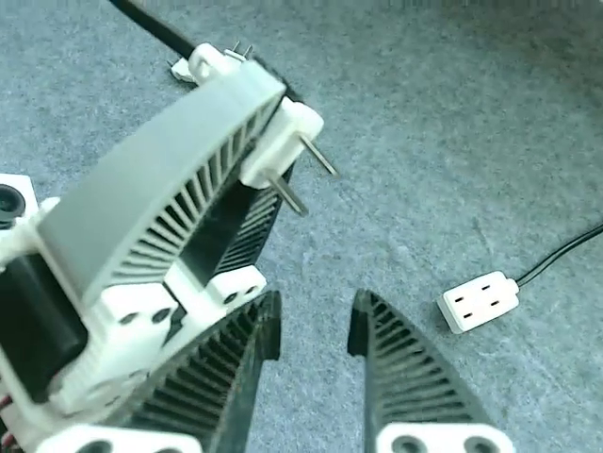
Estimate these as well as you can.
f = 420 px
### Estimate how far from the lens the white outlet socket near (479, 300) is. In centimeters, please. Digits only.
30.9

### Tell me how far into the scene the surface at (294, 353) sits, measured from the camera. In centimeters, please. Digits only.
31.4

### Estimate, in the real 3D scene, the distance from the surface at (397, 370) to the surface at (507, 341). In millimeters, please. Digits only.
249

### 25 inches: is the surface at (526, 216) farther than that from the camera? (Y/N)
N

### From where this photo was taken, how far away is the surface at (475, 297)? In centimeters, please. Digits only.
31.0

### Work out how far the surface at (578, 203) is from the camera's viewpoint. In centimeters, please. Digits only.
33.6

